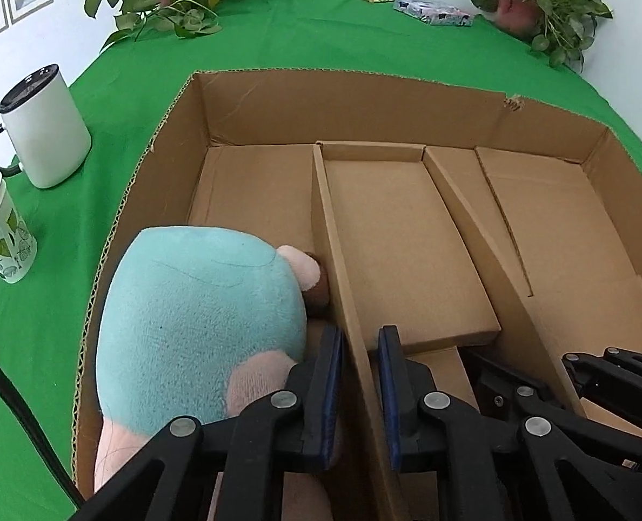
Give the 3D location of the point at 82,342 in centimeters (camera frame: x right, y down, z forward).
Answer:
(-10.4, 3.5, 11.3)

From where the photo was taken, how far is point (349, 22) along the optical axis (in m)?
0.53

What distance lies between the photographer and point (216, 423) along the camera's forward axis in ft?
0.24

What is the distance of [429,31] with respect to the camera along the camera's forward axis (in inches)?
21.77

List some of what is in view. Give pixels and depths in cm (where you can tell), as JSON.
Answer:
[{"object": "green cloth", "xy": [103, 107], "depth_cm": 34.8}, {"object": "tray", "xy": [400, 242], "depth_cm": 16.9}, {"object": "big box", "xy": [358, 92], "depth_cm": 25.0}, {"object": "mug", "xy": [44, 140]}, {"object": "plush", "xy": [196, 322], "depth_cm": 10.1}]

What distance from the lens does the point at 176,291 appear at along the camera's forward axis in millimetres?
105

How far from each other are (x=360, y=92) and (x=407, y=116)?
0.05m

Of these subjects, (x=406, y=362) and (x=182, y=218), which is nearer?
(x=406, y=362)

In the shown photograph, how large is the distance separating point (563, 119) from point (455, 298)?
0.28m

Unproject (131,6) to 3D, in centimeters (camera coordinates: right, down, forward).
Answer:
(-37.7, -46.3, 40.9)

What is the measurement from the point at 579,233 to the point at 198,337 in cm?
33.6

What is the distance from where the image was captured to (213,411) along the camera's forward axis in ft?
0.29

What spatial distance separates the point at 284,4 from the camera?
0.59 meters

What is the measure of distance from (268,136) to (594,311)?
33.0 centimetres

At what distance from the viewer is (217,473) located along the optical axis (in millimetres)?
67

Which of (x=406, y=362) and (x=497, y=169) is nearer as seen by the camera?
(x=406, y=362)

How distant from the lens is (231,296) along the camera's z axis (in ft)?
0.36

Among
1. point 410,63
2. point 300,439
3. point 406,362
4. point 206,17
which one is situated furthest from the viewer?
point 206,17
